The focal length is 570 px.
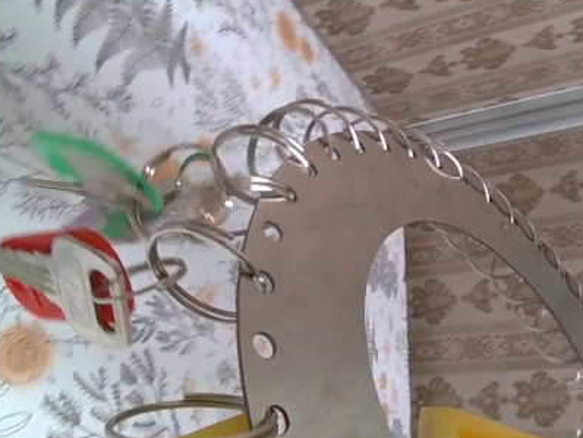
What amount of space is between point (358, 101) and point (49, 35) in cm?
46.9

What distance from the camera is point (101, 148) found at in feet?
1.076

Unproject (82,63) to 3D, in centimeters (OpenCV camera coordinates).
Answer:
(-11.8, -8.8, 33.4)

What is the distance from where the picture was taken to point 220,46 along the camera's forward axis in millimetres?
465

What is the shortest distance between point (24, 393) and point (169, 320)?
0.105 metres

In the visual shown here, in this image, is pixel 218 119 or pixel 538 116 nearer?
pixel 218 119

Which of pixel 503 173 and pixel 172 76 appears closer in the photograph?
pixel 172 76

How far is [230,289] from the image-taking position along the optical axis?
1.395 feet

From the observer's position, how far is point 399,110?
85.6 centimetres

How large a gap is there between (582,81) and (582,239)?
0.724ft

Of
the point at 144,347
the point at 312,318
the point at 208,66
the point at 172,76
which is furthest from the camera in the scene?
the point at 208,66

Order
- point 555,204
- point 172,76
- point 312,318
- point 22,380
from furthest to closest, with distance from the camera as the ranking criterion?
1. point 555,204
2. point 172,76
3. point 22,380
4. point 312,318

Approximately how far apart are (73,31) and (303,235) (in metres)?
0.283

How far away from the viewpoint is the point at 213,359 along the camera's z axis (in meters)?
0.395

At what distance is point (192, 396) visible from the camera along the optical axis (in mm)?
352

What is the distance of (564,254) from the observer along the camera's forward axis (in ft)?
2.441

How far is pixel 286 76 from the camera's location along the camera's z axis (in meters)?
0.558

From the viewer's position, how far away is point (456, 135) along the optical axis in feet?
2.836

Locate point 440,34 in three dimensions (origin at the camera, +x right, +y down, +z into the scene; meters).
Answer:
(0.183, -0.227, 0.691)

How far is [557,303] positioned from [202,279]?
0.908 ft

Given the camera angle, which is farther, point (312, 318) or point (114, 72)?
point (114, 72)

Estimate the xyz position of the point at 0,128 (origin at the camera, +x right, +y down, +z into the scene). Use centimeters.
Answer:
(-13.8, -4.3, 28.3)

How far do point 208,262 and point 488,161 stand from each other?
577mm
